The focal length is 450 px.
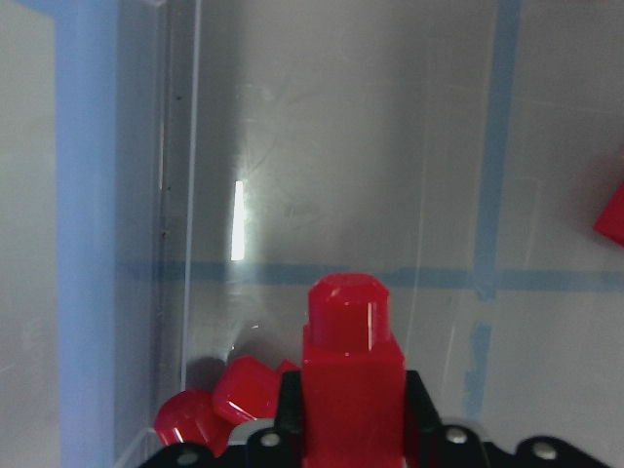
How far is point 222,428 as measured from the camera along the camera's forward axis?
191 mm

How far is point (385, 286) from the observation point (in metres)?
0.211

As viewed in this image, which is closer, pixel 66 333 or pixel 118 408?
pixel 66 333

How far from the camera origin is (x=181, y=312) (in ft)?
0.692

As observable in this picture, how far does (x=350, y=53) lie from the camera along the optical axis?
0.625 ft

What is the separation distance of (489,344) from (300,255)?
10.2 centimetres

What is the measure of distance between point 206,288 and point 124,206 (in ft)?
0.172

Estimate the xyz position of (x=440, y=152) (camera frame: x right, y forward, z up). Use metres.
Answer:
(0.055, 0.200, 0.037)

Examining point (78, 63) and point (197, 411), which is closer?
point (78, 63)

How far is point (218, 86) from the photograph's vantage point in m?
0.192

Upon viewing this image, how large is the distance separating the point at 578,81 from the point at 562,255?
78 mm

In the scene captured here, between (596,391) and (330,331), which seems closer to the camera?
(330,331)

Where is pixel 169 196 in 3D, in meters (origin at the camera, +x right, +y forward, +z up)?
(-0.064, 0.200, 0.017)

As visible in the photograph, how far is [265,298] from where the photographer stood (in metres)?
0.211

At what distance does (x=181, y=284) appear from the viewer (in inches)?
8.20

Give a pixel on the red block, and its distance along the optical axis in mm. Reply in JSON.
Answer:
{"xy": [351, 374], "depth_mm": 133}

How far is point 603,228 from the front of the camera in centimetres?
20.0

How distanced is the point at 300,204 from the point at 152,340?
3.72 inches
